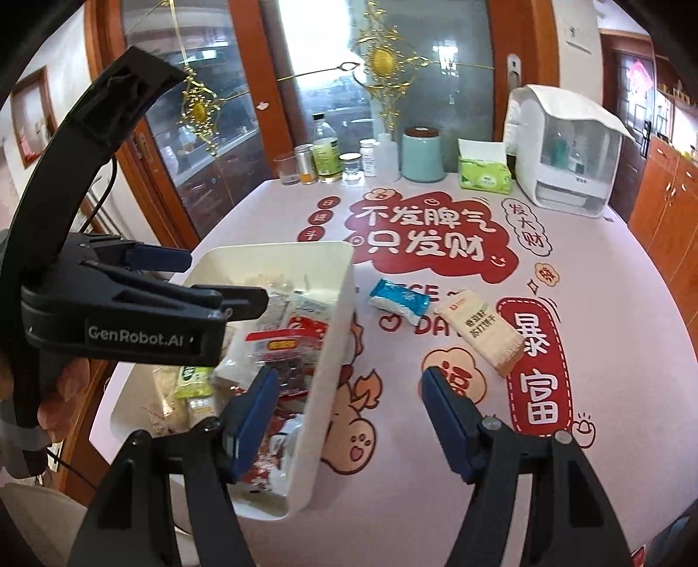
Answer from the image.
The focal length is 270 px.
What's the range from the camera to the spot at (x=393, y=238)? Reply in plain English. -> Its depth is about 466 mm.
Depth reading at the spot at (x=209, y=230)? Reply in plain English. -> It's 1093 mm away.
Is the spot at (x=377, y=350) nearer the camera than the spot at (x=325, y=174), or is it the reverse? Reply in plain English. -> The spot at (x=377, y=350) is closest.
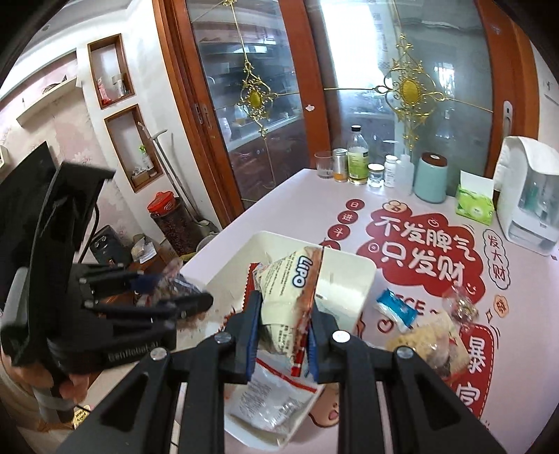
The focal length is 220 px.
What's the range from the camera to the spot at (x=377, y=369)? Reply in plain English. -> Its depth is about 61 mm.
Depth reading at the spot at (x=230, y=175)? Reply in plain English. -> It's 1214 mm away.
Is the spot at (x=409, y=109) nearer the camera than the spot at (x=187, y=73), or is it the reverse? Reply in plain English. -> The spot at (x=409, y=109) is closest.
